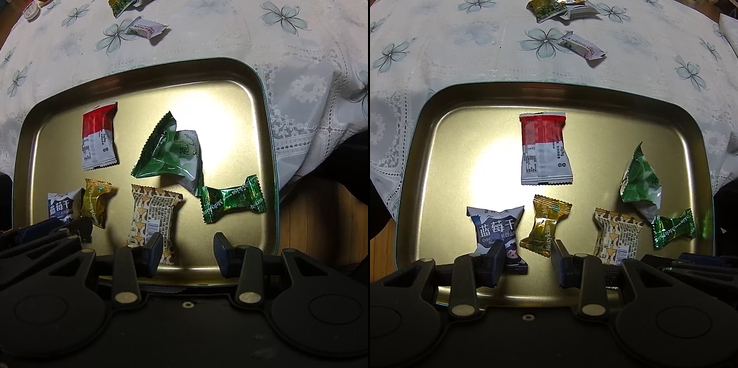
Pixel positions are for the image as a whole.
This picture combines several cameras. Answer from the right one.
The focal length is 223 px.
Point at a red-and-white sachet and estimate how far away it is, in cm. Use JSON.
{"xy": [545, 148], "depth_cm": 20.7}
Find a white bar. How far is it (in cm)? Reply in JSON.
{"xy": [582, 48], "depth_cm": 24.4}
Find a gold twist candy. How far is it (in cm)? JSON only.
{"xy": [545, 227], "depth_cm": 18.6}
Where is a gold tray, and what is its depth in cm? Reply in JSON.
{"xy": [414, 166], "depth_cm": 19.3}
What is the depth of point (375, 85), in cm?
24.5
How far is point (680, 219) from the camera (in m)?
0.192
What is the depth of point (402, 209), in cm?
17.6
